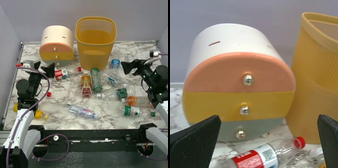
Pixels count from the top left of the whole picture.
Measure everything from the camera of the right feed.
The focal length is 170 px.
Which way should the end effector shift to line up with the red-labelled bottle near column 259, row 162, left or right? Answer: Left.
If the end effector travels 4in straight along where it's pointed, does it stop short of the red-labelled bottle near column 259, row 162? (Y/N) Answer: N.
